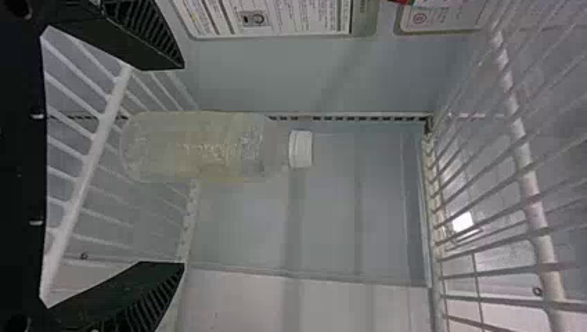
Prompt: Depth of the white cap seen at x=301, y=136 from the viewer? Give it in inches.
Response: 9.3 inches

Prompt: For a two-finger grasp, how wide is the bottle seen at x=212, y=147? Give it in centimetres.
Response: 5.5 centimetres

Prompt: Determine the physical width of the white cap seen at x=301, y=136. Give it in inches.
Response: 0.7 inches

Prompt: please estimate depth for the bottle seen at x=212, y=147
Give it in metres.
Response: 0.230 metres

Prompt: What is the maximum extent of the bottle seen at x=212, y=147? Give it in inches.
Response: 6.2 inches

